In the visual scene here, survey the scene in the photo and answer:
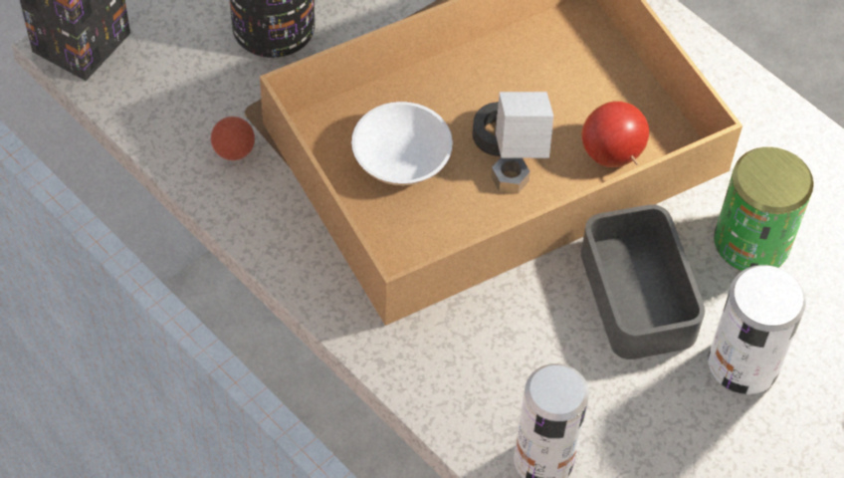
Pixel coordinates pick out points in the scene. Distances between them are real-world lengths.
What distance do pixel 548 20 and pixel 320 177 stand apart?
1.130 feet

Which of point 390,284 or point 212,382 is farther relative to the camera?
point 390,284

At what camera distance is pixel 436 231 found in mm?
1707

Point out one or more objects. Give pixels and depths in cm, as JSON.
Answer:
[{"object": "bowl", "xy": [401, 143], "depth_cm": 175.7}, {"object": "can", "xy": [550, 422], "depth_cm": 146.3}]

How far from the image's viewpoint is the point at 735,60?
1.835 metres

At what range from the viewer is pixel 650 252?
170.1 cm

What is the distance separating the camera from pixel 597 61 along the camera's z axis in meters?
1.825

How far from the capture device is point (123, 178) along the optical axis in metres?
2.358

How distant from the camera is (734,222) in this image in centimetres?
164.7

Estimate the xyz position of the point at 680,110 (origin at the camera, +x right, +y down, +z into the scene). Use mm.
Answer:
(258, -129, 1793)

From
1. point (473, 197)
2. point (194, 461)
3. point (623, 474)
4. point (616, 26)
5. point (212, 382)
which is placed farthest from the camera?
point (616, 26)

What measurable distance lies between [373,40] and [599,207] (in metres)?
0.278

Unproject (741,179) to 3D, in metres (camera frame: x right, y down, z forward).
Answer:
(0.288, -0.053, 1.619)

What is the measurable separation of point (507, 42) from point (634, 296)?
32.0 cm

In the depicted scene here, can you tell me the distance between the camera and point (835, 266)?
1.702 meters

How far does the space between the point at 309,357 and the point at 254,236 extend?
873 mm

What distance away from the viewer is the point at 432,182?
68.41 inches

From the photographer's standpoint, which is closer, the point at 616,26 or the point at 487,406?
the point at 487,406
